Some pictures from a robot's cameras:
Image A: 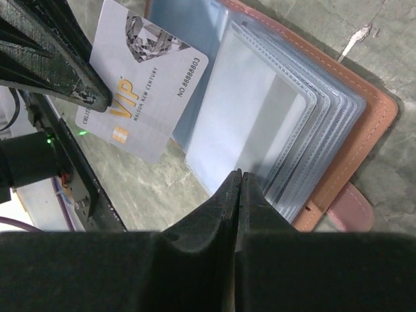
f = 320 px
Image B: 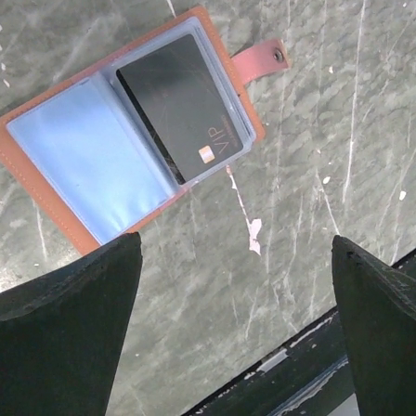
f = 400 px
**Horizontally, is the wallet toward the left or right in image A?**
right

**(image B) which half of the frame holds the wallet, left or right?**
left

